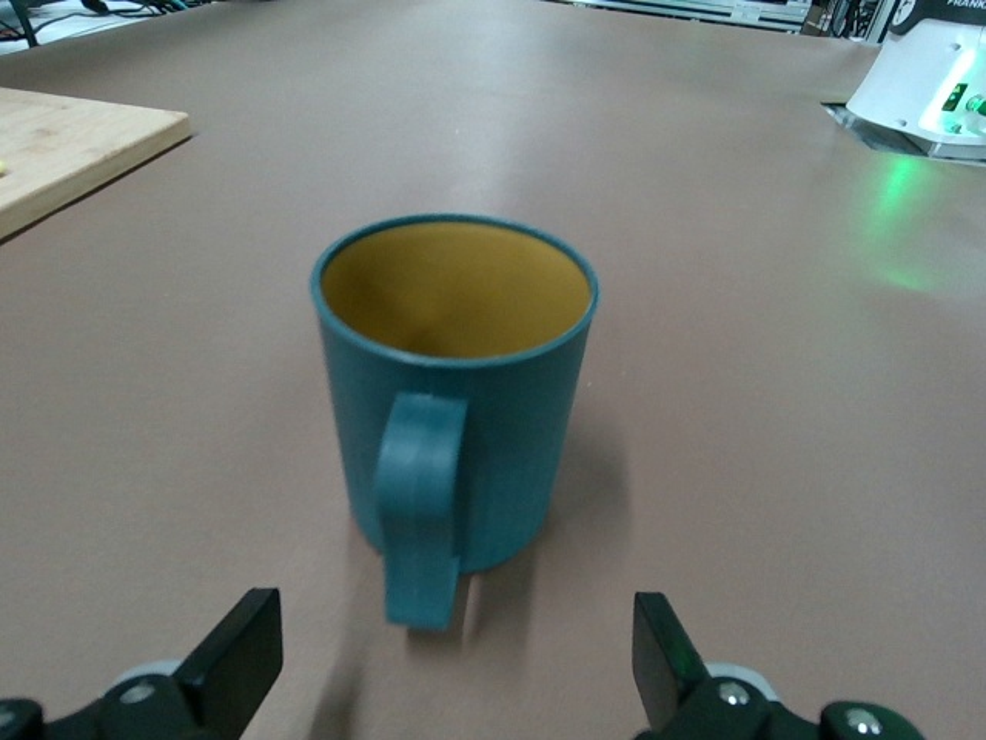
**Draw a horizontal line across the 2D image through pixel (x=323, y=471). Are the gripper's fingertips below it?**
yes

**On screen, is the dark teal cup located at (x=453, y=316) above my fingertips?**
yes

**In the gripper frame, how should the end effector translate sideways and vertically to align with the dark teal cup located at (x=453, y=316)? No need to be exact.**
1 centimetre left, 8 centimetres up

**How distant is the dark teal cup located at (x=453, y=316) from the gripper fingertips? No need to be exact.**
approximately 10 centimetres

